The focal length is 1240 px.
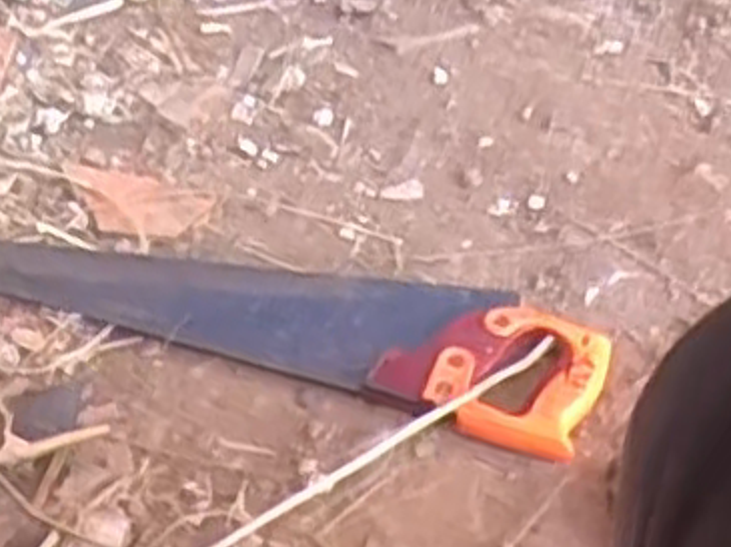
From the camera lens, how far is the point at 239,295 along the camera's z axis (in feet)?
3.039

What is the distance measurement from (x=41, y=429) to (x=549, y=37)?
72.1 centimetres

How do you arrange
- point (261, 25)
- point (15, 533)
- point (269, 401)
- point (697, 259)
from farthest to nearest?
point (261, 25)
point (697, 259)
point (269, 401)
point (15, 533)

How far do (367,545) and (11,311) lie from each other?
330 millimetres

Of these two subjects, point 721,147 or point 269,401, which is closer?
point 269,401

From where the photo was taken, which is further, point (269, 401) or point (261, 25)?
point (261, 25)

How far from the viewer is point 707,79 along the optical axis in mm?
1288

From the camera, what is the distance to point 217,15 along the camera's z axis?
4.339 feet

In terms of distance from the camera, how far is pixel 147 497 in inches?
32.52

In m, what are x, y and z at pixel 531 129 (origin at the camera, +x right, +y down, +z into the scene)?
(0.155, -0.135, 1.178)

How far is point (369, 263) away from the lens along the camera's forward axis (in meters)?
1.013

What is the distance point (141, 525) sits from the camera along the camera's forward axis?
2.642 feet

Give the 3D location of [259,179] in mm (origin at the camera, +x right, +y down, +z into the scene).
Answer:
(-93, -83, 1088)

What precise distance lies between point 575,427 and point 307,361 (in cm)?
19.7

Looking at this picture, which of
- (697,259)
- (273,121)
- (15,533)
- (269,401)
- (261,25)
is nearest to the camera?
(15,533)

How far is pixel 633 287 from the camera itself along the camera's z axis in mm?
1009

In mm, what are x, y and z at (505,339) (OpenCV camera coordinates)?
(104, 49, 929)

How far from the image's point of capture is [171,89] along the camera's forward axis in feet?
3.844

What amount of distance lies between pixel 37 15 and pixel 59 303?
47.6 cm

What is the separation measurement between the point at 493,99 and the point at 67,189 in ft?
1.367

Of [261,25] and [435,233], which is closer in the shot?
[435,233]

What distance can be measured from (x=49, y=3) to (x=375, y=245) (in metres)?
0.520

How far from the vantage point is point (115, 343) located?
0.921 m
